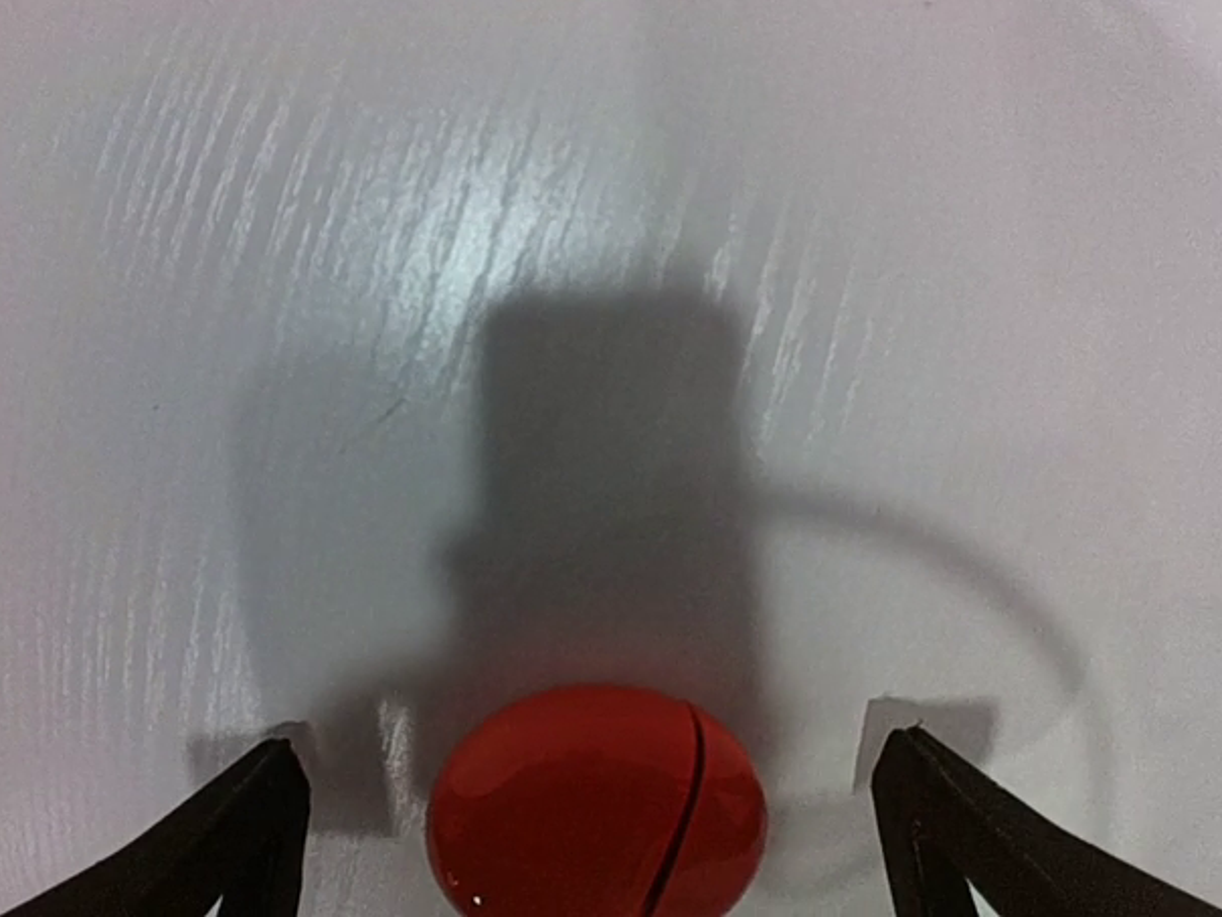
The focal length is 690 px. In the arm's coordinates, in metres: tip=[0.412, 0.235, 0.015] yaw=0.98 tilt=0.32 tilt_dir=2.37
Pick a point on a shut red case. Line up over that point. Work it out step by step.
Shut red case: at (581, 832)
Spot straight below the gripper: (591, 785)
Offset right in the image ≈ -0.002 m
Offset up in the image ≈ -0.003 m
Image right, in the arm's axes = (cos(yaw), sin(yaw)) = (cos(0.98), sin(0.98)) = (0.557, 0.830)
Image up, in the arm's axes = (-sin(yaw), cos(yaw)) = (-0.830, 0.557)
Move = offset right * image right + offset up * image up = -0.002 * (0.557, 0.830) + (-0.003) * (-0.830, 0.557) = (0.001, -0.003) m
New position = tip + move = (0.412, 0.235) + (0.001, -0.003) = (0.413, 0.232) m
Distance to move = sqrt(0.001^2 + (-0.003)^2) = 0.003 m
Already lined up (within 0.02 m)? 0.003 < 0.02, so yes
